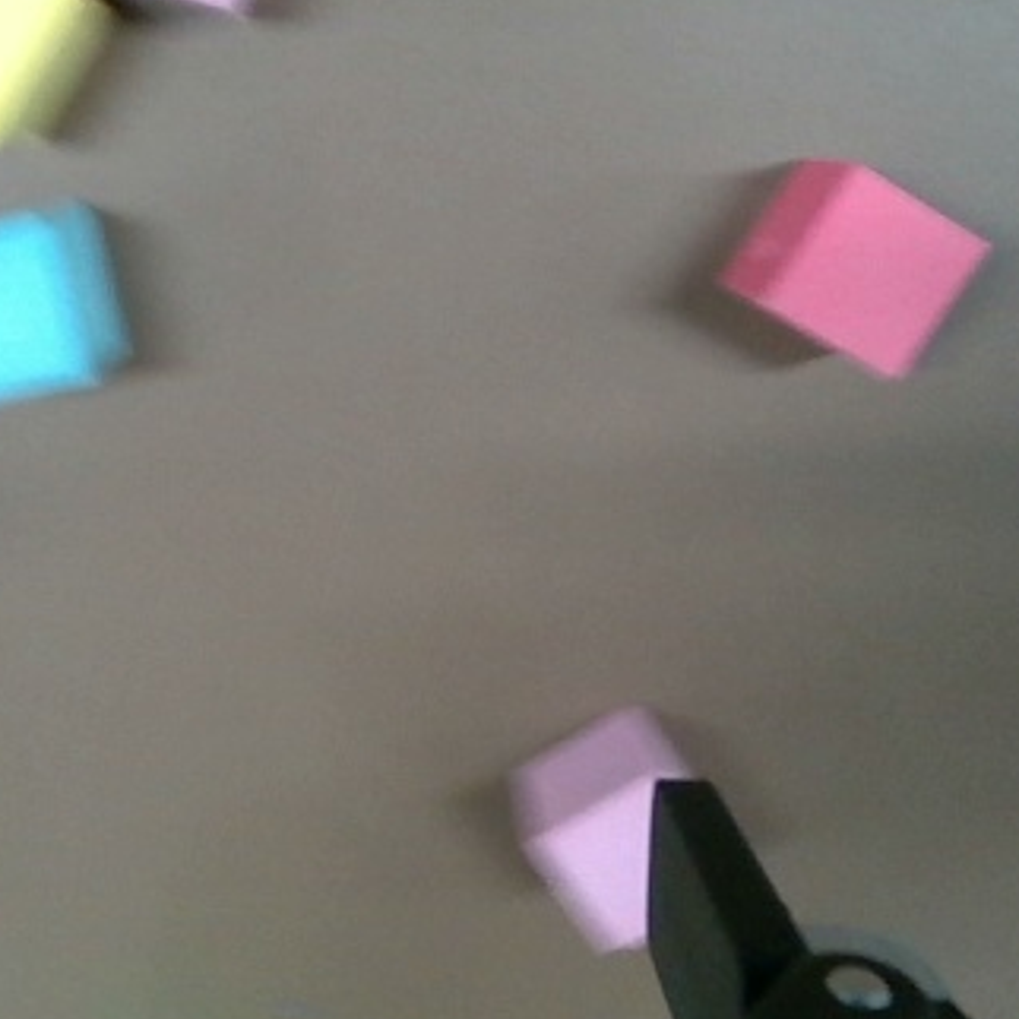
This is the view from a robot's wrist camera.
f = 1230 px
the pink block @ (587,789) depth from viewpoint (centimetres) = 51.9
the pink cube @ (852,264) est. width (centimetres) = 8.3
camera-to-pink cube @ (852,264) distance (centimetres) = 44.8
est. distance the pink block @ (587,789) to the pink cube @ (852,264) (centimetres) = 24.3
